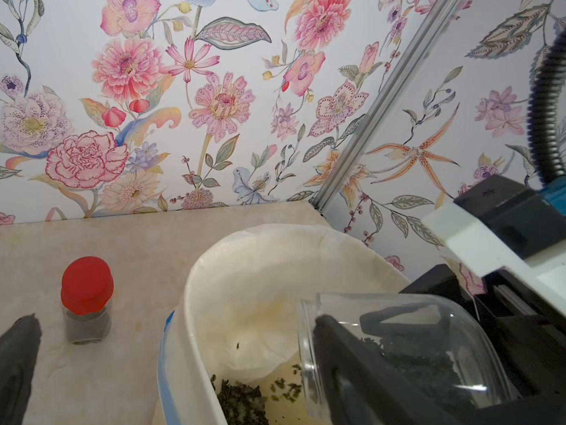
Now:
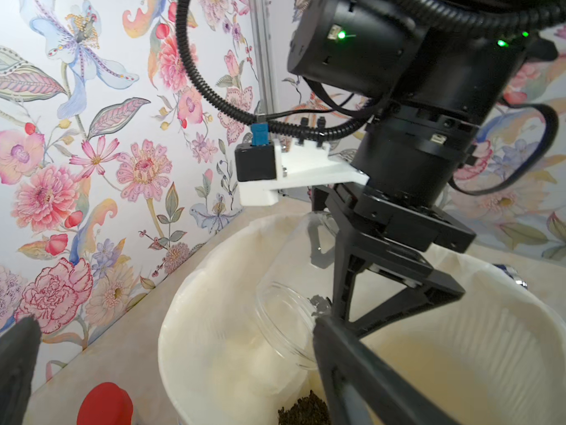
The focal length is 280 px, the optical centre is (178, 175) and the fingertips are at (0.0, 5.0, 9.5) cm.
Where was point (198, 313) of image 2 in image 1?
[227, 268]
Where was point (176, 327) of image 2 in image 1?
[207, 267]
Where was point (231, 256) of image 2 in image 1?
[281, 241]
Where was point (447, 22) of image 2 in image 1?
out of view
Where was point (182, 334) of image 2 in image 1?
[206, 275]
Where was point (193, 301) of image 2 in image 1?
[230, 255]
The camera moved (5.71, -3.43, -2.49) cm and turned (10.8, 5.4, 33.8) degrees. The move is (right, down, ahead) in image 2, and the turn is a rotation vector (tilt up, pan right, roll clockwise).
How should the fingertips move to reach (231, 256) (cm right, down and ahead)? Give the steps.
Same point in image 1: (281, 241)
Lens distortion: small
With the camera's turn undone = (281, 241) rotated by (-10.8, -5.4, -33.8) degrees = (291, 230)
Disparity in x = 291 - 231 = 60 px
Pixels from centre = 291 - 178 = 113 px
Depth = (focal length * move right - pixels from centre * move ahead) / disparity = (280 * 5.71 - 113 * (-2.49)) / 60 = (1598.8 - (-281.37)) / 60 = 1880.17 / 60 = 31.3 cm
Right of the camera ~ 5.9 cm
Down from the camera ~ 8.5 cm
From the fingertips = (right, down, depth) - fingertips = (5.9, 8.5, 31.3) - (0.0, 5.0, 9.5) = (5.9, 3.5, 21.8) cm
Between the fingers? no
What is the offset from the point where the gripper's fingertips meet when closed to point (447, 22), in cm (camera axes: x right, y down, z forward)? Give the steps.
Same point in image 1: out of view, so can't triangulate
Estimated depth ~ 14.4 cm
Right of the camera ~ 13.9 cm
Down from the camera ~ -7.4 cm
From the fingertips = (right, down, depth) - fingertips = (13.9, -7.4, 14.4) - (0.0, 5.0, 9.5) = (13.9, -12.4, 4.9) cm
Between the fingers? no
